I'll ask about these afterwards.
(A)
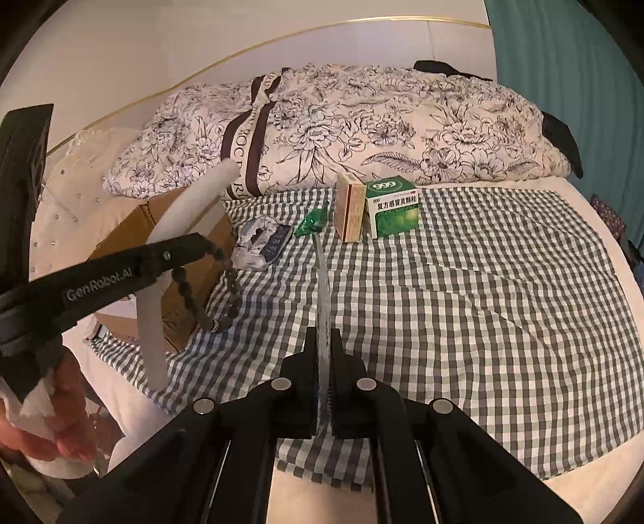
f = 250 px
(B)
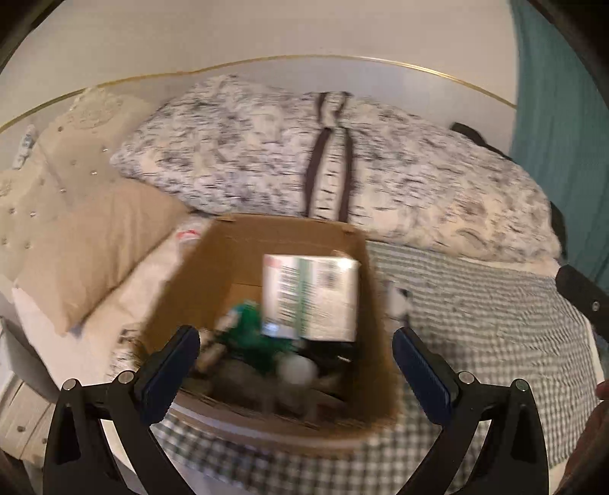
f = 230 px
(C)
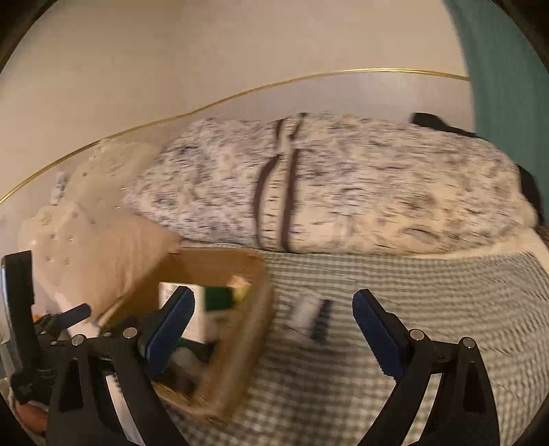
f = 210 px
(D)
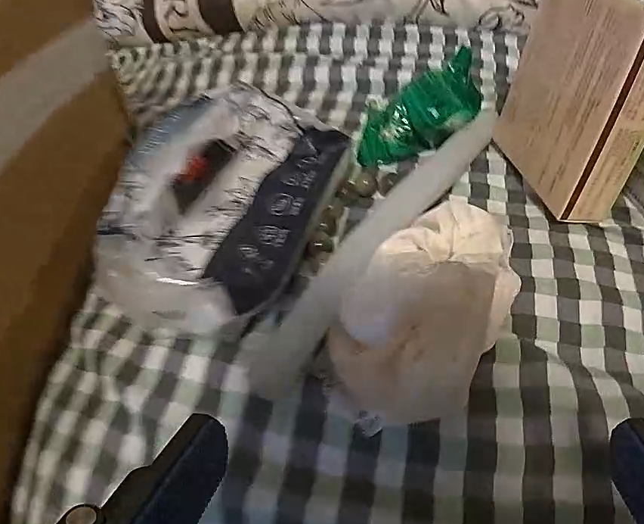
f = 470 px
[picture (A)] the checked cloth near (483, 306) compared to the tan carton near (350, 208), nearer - The checked cloth.
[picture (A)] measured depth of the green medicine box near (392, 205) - 378 mm.
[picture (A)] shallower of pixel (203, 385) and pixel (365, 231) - Pixel (203, 385).
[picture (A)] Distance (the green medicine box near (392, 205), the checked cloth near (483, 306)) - 208 mm.
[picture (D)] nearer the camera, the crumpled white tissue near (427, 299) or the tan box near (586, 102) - The crumpled white tissue.
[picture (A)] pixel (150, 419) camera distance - 228 mm.
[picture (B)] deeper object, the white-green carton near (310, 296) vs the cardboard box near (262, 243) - The cardboard box.
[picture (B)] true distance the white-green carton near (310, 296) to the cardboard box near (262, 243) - 184 mm.
